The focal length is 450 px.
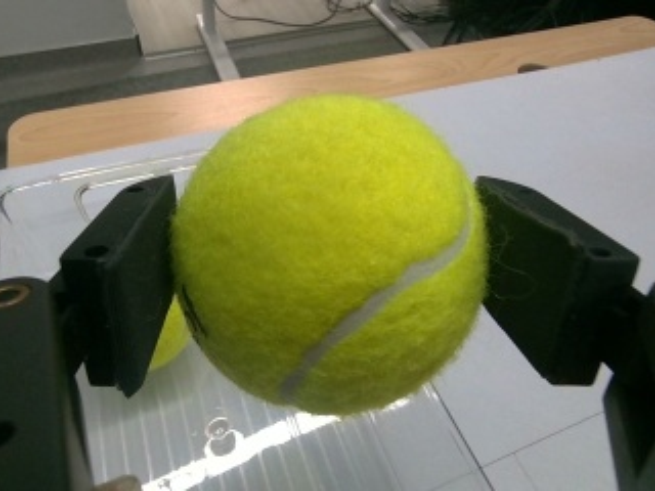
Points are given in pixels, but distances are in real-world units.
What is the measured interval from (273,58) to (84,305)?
1839 mm

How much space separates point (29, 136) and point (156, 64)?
1427 mm

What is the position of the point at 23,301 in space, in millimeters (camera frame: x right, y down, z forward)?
(-49, 9, 68)

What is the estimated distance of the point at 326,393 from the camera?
0.08 metres

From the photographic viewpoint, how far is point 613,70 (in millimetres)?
505

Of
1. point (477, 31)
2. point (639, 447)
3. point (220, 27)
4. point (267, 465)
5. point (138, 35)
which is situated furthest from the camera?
point (477, 31)

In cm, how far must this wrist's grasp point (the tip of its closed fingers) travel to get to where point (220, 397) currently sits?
16.1

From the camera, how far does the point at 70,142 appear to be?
1.242ft

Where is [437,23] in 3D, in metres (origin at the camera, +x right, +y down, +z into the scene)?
(0.493, -1.008, 2.048)

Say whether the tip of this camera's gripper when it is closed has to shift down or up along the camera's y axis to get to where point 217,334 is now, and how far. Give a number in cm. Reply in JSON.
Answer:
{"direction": "down", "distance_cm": 2.2}

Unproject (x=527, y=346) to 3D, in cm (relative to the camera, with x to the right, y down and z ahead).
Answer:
(4.1, 2.1, 9.4)

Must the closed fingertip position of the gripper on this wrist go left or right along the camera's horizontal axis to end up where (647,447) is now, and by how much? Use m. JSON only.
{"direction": "right", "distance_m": 0.051}

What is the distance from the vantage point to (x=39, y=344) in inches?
2.36

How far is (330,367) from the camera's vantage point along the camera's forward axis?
8.0cm

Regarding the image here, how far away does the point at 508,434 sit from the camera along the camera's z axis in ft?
0.79

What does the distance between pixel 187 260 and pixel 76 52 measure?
6.110 feet

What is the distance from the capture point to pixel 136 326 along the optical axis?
0.08 metres

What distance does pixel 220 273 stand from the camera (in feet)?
0.27

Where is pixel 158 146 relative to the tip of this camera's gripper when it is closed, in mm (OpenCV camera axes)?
(-135, -77, 246)

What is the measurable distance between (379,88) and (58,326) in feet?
1.50

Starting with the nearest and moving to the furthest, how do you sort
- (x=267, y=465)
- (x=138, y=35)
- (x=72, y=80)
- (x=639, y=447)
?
(x=639, y=447) → (x=267, y=465) → (x=72, y=80) → (x=138, y=35)

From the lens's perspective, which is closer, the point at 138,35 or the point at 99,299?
the point at 99,299

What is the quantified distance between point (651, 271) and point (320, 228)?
0.34 m

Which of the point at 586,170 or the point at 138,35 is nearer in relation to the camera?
the point at 586,170

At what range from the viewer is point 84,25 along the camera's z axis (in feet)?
5.03

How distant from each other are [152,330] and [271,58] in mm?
1827

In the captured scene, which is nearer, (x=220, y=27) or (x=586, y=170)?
(x=586, y=170)
